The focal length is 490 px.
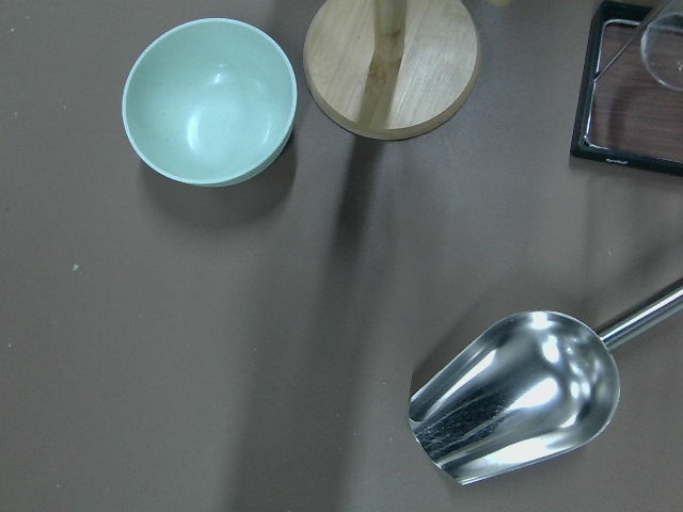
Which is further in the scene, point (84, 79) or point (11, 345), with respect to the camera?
point (84, 79)

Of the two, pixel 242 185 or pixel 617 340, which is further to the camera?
pixel 242 185

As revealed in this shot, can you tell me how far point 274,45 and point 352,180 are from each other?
0.394ft

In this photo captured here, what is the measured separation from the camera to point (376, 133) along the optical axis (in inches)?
16.18

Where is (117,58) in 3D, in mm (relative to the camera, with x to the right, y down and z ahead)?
(-204, -178, 446)

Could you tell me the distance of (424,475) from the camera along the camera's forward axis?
37.1cm

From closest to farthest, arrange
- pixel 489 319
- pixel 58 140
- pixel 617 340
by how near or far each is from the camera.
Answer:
pixel 617 340 < pixel 489 319 < pixel 58 140

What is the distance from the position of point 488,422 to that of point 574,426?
5.7 centimetres

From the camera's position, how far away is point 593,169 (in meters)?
0.398

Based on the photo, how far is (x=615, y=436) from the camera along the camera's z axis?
36.5cm

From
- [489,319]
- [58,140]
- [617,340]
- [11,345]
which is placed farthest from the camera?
[58,140]

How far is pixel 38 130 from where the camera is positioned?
44.0 cm

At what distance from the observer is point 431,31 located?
416mm

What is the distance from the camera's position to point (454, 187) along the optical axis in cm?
40.4

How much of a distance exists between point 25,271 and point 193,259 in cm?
14.8

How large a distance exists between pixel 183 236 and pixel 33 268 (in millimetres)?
132

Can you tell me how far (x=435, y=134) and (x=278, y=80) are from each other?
13.7 centimetres

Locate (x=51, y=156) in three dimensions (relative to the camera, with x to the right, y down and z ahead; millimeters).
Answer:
(-257, -87, 435)

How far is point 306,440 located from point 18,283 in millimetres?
278

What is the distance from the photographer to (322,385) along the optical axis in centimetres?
38.7

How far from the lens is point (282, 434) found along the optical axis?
15.08 inches

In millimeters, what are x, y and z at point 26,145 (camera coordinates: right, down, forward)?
(-283, -97, 439)

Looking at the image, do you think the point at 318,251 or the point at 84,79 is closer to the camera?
the point at 318,251
